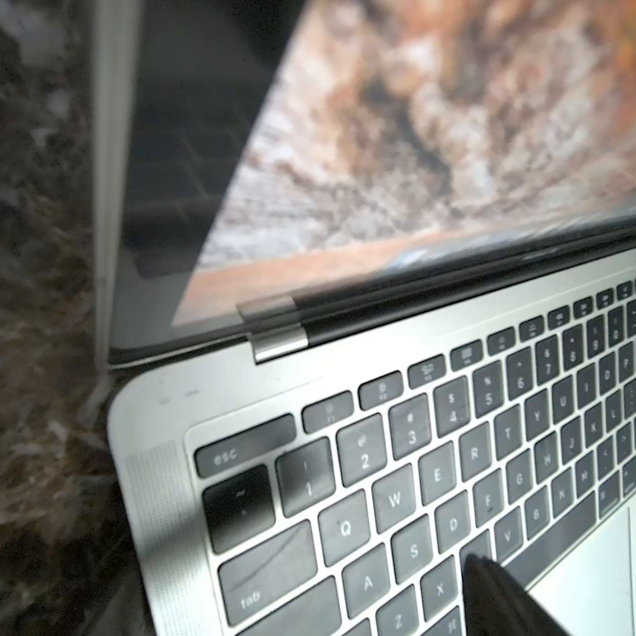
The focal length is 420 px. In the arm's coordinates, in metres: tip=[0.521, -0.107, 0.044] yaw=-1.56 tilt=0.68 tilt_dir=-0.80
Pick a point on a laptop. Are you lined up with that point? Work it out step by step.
Laptop: pixel (403, 391)
Where the gripper would land if lowered straight down: (278, 552)
Gap right in the image ≈ 0.044 m
Gap up in the image ≈ 0.035 m
Image right, in the arm's axes = (cos(yaw), sin(yaw)) = (cos(-1.56), sin(-1.56)) = (0.011, -1.000)
Image up, in the arm's axes = (-sin(yaw), cos(yaw)) = (1.000, 0.011)
Move = gap right × image right + gap up × image up = 0.044 × (0.011, -1.000) + 0.035 × (1.000, 0.011) = (0.035, -0.044) m
Goal = tip + move = (0.521, -0.107) + (0.035, -0.044) = (0.556, -0.151) m
Distance to move = √(0.035² + (-0.044)²) = 0.056 m
Lined up (within 0.02 m)? 0.056 ≥ 0.02, so no
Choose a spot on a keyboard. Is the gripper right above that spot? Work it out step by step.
Keyboard: pixel (490, 449)
Where the gripper would land if lowered straight down: (278, 552)
Gap right in the image ≈ 0.088 m
Gap up in the image ≈ 0.012 m
Image right, in the arm's axes = (cos(yaw), sin(yaw)) = (cos(-1.56), sin(-1.56)) = (0.011, -1.000)
Image up, in the arm's axes = (-sin(yaw), cos(yaw)) = (1.000, 0.011)
Move = gap right × image right + gap up × image up = 0.088 × (0.011, -1.000) + 0.012 × (1.000, 0.011) = (0.013, -0.088) m
Goal = tip + move = (0.521, -0.107) + (0.013, -0.088) = (0.534, -0.195) m
Distance to move = √(0.013² + (-0.088)²) = 0.089 m
Lined up (within 0.02 m)? 0.089 ≥ 0.02, so no
